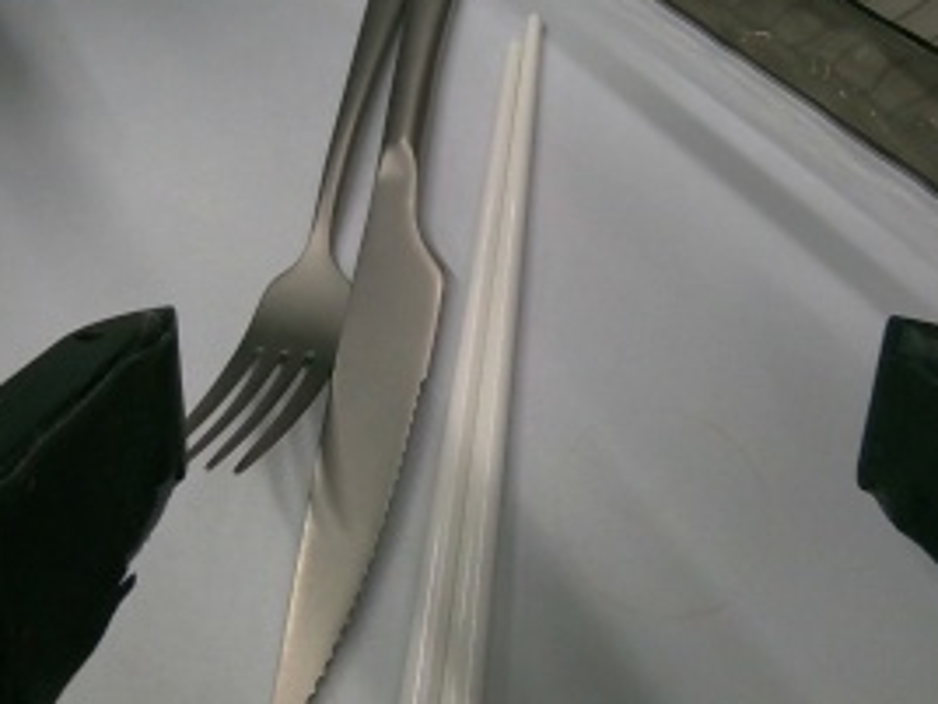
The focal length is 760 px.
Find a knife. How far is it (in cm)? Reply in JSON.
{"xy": [390, 327], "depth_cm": 16.7}
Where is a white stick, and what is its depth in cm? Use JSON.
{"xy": [442, 555], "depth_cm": 14.3}
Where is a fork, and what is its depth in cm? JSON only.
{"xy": [278, 369], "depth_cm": 16.7}
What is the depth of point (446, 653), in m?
0.135
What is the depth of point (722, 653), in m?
0.128
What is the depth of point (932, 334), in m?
0.080
